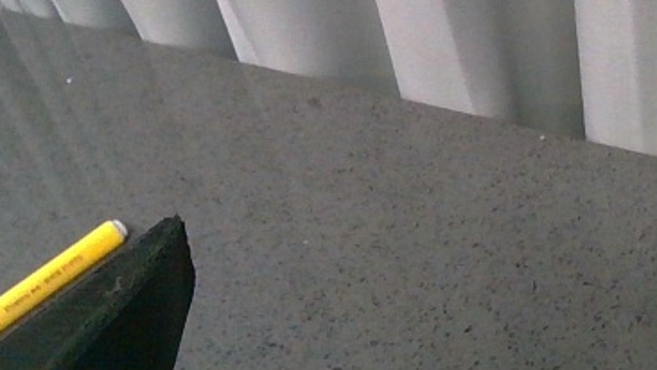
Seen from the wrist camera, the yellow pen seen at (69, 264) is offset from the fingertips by 8.1 inches left.
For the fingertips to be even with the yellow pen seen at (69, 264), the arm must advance 8.7 inches.
